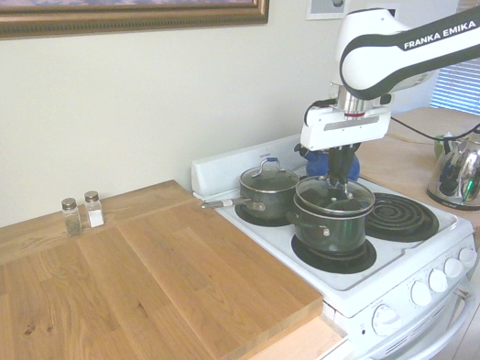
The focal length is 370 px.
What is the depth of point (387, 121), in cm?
75.4
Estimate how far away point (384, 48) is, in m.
0.525
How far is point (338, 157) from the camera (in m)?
0.760
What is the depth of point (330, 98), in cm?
71.5
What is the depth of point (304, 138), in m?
0.721
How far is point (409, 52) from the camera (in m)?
0.504
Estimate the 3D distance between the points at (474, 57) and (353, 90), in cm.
15.6
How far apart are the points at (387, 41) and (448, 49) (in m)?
0.078
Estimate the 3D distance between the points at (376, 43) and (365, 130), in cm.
24.9
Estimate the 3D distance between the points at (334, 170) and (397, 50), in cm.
31.5
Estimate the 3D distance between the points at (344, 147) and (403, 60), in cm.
26.6
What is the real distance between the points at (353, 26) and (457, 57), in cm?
21.2
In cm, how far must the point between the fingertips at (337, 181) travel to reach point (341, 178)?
1.3
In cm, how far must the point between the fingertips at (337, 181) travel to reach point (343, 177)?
1.9
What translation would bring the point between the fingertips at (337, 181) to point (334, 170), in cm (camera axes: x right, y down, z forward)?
-1.4, -2.4, -2.2
